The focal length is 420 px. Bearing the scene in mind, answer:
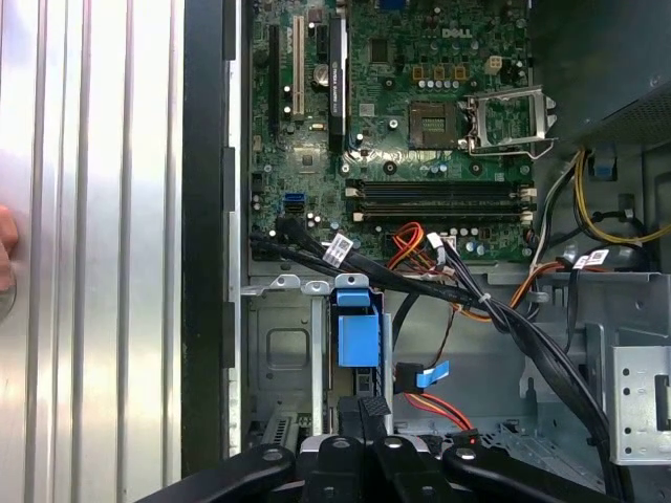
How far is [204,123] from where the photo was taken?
0.656 ft

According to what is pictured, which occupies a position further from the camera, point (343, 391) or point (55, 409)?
point (55, 409)

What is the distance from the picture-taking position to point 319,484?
0.090 meters

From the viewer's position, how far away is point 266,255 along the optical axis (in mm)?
354

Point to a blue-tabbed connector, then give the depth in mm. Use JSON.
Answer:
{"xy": [430, 373], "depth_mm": 199}

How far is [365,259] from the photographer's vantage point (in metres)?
0.285

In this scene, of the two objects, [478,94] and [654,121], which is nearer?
[654,121]

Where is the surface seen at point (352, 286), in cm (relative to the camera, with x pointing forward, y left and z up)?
(21.4, -1.0, -1.6)

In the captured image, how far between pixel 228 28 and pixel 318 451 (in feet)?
0.650

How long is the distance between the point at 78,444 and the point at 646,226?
21.29 inches

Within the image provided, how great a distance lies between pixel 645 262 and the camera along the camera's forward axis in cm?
34.3

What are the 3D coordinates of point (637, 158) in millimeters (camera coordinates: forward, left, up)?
(374, -278, 89)

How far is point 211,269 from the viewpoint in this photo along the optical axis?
0.649 feet

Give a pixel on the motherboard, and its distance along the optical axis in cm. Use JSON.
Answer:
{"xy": [419, 125], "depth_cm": 36.0}

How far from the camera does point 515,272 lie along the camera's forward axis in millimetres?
366

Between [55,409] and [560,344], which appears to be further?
[55,409]

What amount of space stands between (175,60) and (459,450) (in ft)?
1.305

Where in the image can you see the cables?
(338,248)

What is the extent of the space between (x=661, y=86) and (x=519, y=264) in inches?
6.69

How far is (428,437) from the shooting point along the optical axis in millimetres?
337
